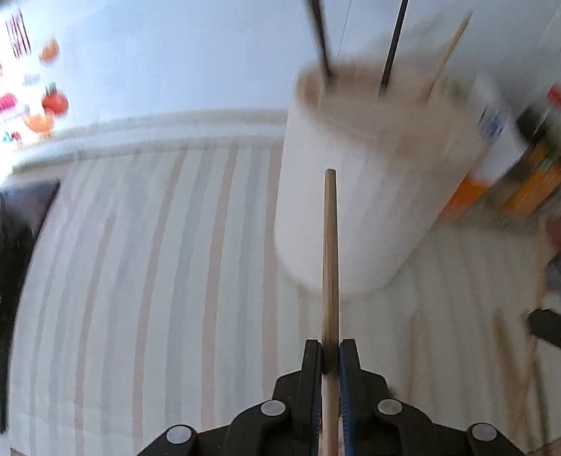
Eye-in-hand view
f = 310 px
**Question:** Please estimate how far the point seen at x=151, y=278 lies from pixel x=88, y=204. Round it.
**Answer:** 0.17 meters

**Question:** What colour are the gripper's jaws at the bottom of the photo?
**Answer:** The gripper's jaws are black.

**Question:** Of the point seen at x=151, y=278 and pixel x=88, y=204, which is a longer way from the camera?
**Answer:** pixel x=88, y=204

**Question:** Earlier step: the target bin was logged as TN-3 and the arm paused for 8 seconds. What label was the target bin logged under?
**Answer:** The target bin was logged as TN-3.

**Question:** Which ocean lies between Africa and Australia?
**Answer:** The Indian Ocean lies between Africa and Australia.

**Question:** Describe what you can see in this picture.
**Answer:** A thin wooden stick stands upright at a black gripper, with a container of long-handled items behind it on a striped surface.

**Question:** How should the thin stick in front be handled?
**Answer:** Gently, without bending it.

